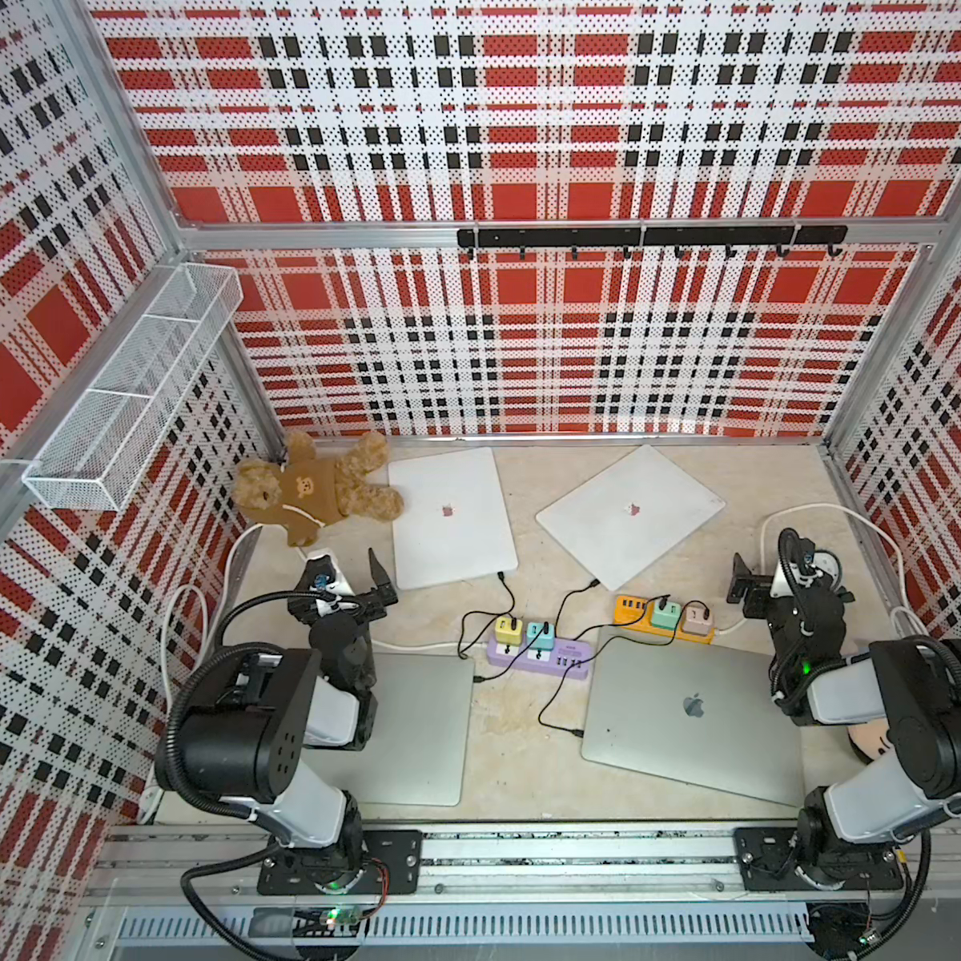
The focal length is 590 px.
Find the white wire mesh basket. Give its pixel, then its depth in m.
(95, 457), 0.695 m
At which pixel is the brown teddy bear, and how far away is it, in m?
(303, 491), 1.047 m
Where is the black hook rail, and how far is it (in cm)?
(575, 239), 89.7 cm
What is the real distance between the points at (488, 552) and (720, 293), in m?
0.611
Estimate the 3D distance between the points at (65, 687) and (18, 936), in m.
0.261
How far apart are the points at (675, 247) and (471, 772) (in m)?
0.840
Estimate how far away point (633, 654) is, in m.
0.915
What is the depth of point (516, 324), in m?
1.082
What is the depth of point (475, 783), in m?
0.816
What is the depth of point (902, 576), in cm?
102.4
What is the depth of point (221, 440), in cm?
107.3
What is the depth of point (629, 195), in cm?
88.5
